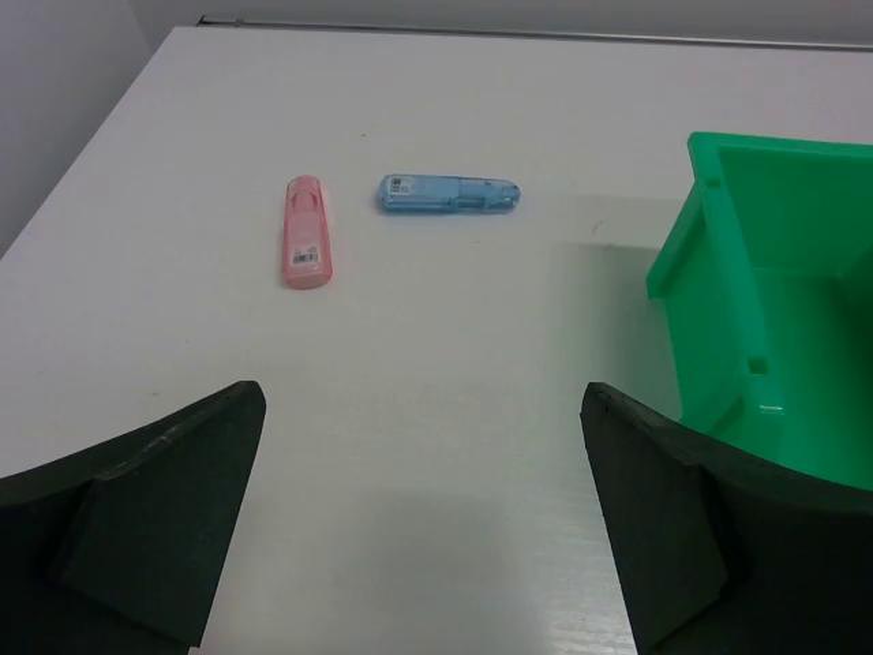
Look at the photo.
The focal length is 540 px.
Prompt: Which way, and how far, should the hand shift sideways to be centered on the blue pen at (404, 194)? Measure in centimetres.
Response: Left 1.5 cm.

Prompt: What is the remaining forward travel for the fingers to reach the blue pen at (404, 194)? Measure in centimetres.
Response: ~18.1 cm.

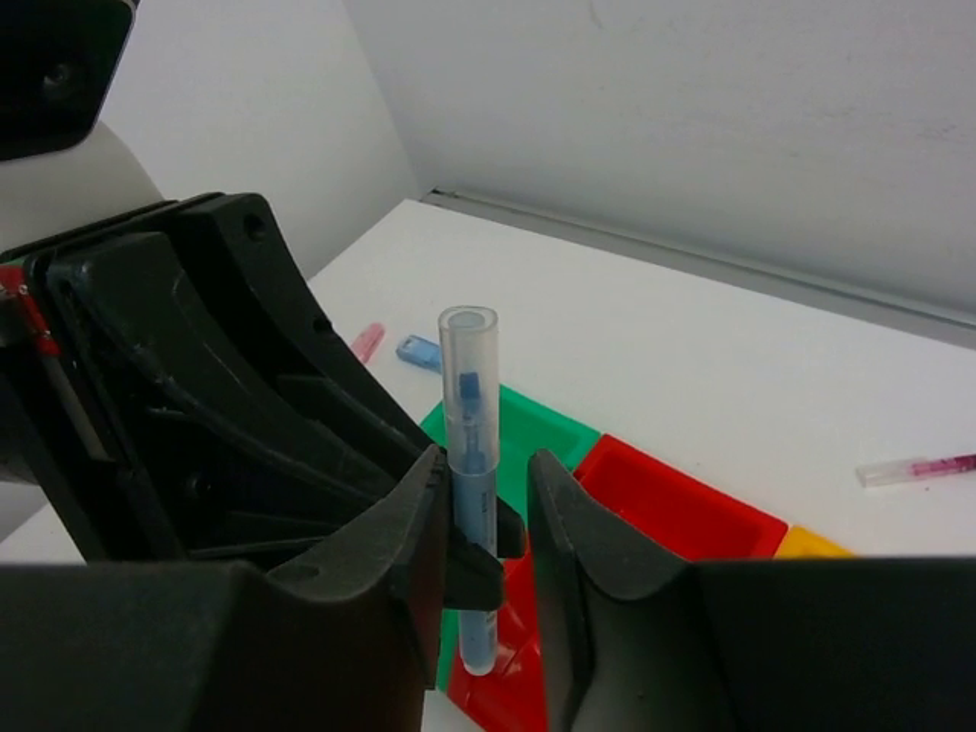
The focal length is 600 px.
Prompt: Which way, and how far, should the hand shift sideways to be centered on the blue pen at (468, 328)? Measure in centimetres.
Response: Left 0.3 cm.

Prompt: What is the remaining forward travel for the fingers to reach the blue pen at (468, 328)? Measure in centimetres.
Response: ~0.5 cm.

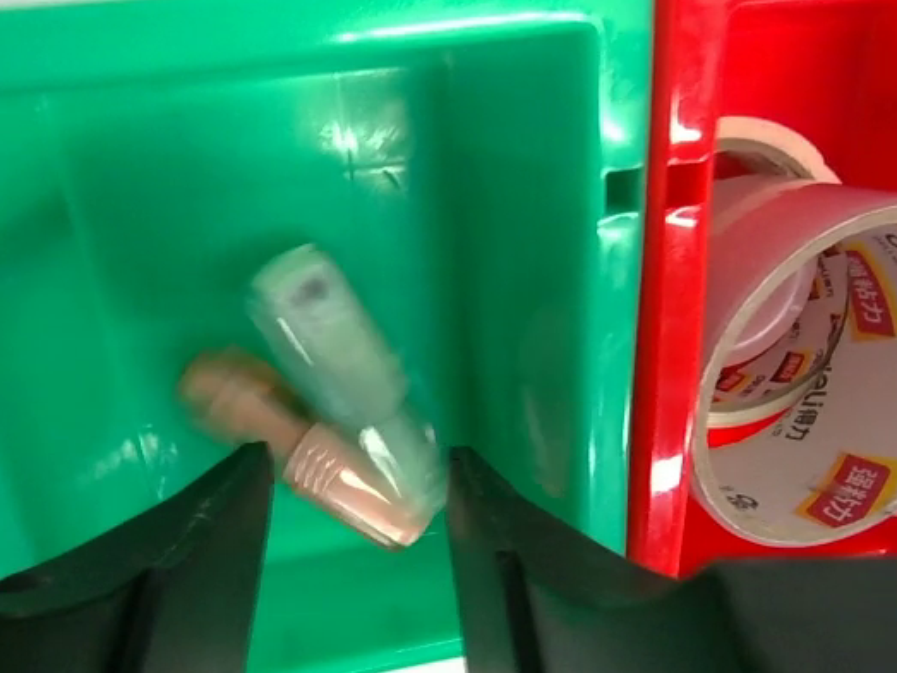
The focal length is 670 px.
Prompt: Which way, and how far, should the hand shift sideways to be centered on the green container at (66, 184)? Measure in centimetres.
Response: Left 7.0 cm.

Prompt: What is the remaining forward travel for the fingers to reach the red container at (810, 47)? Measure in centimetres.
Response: ~9.9 cm.

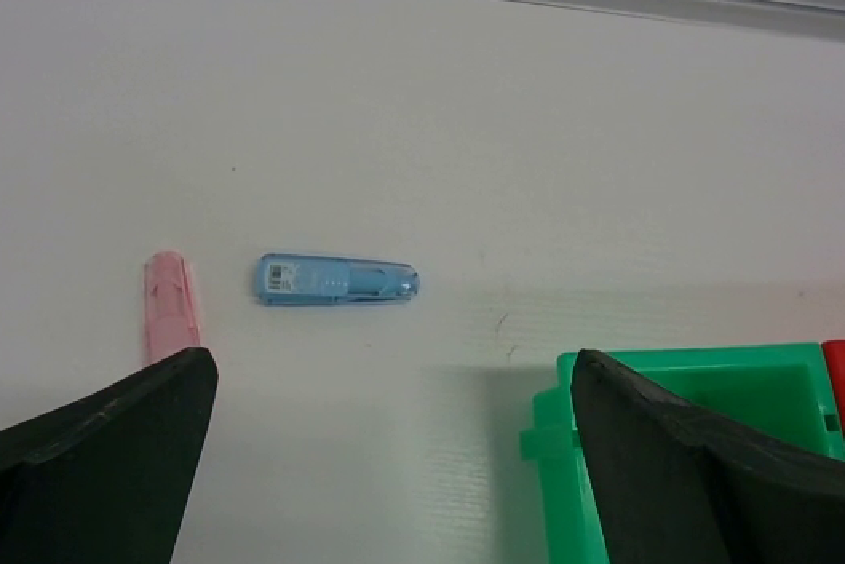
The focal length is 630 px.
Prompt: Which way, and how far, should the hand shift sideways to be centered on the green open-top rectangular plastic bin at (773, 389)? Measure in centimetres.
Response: Right 16.9 cm.

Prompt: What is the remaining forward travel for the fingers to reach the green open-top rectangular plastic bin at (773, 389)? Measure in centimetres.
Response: ~6.2 cm.

